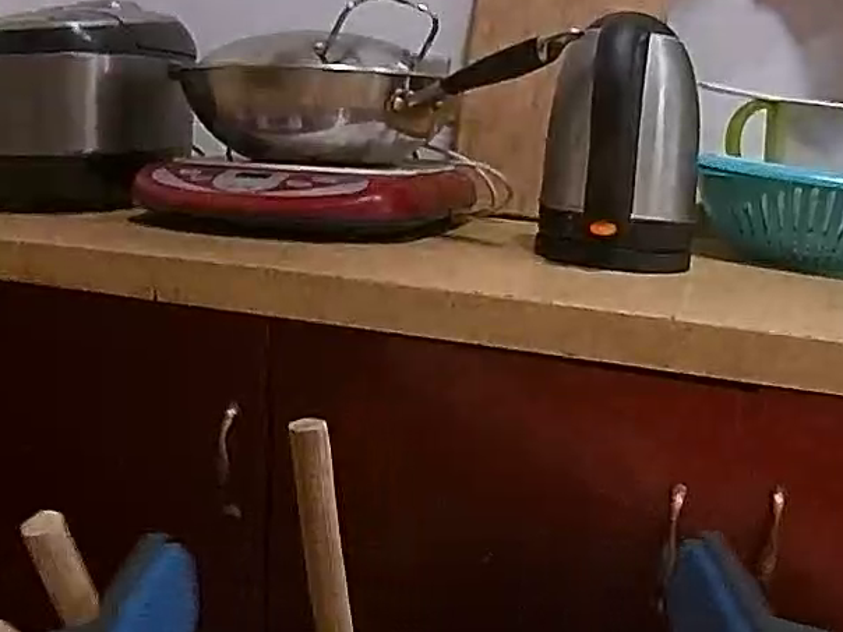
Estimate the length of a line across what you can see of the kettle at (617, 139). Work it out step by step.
Real span ≈ 13.4 cm
Edges: (547, 133), (696, 147)
Span in pixels = √((696 - 547)² + (147 - 133)²) = 150 px
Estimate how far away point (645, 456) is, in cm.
59.6
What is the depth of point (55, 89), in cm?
83.1
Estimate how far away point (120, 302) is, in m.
0.70
